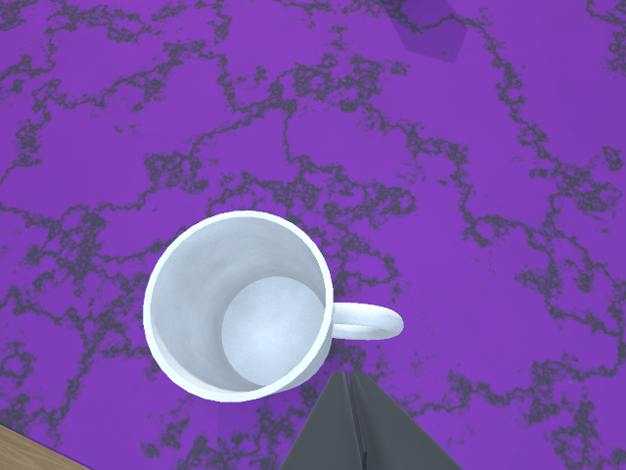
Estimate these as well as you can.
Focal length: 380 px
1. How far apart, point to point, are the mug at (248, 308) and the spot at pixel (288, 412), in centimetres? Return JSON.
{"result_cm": 7.2}
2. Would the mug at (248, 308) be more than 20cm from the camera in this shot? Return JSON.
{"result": true}
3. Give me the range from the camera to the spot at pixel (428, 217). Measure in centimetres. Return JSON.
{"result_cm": 28.6}
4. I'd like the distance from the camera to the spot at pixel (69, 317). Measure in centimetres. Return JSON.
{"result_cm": 27.2}
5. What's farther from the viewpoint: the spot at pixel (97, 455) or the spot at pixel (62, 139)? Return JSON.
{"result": "spot at pixel (62, 139)"}
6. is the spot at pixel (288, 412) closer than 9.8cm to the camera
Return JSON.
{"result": false}
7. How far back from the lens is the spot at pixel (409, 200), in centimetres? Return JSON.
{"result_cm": 29.2}
